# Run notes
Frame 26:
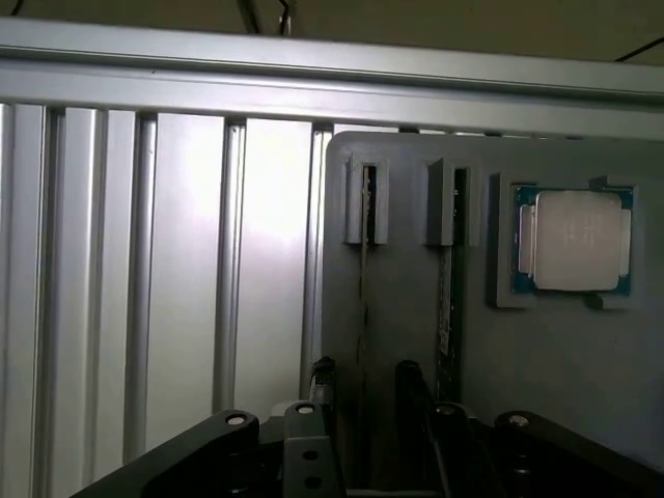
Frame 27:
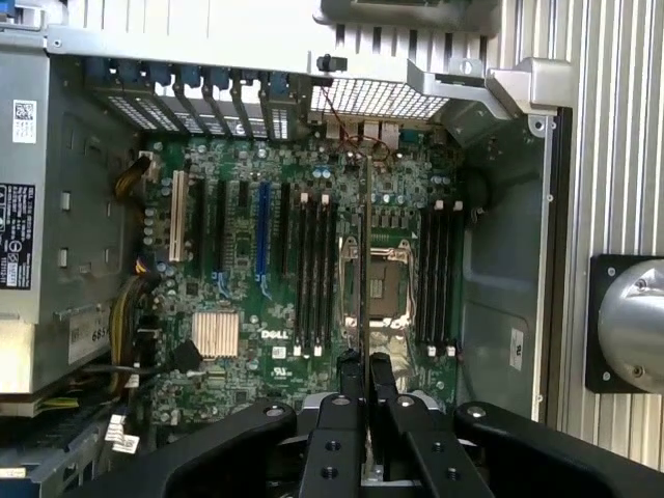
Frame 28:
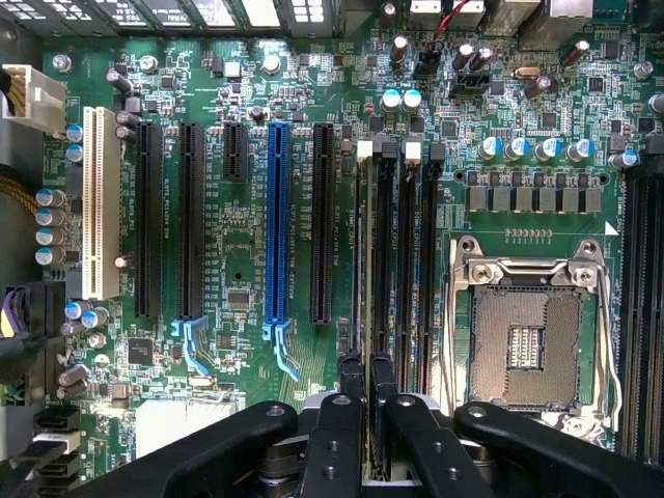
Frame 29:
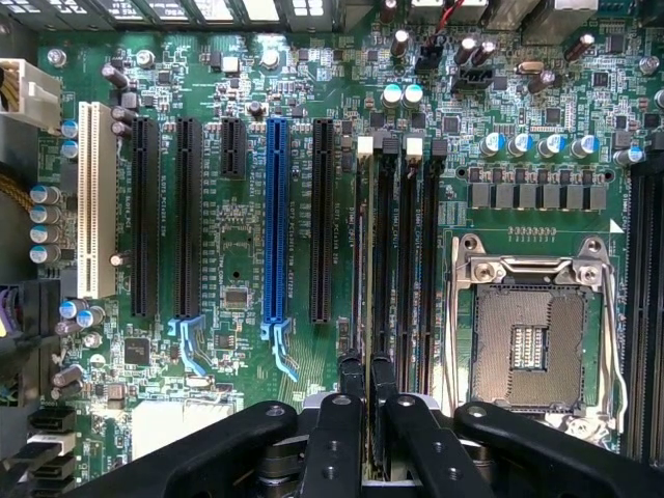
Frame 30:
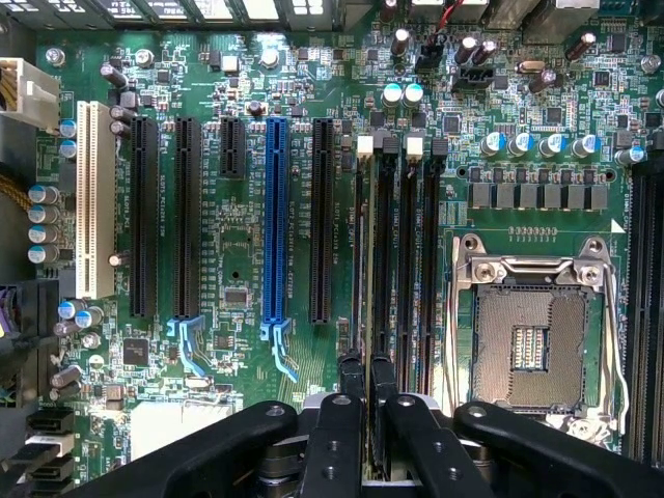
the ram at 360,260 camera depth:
187 mm
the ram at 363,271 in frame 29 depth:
188 mm
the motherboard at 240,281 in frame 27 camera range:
406 mm
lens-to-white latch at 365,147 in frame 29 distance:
169 mm
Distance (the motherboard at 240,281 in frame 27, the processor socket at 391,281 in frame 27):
153 mm
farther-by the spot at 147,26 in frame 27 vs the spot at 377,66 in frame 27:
141 mm
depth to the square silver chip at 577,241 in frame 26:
168 mm
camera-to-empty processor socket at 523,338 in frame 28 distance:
189 mm
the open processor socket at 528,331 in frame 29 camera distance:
185 mm
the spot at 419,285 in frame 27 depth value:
422 mm
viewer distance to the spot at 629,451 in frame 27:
475 mm
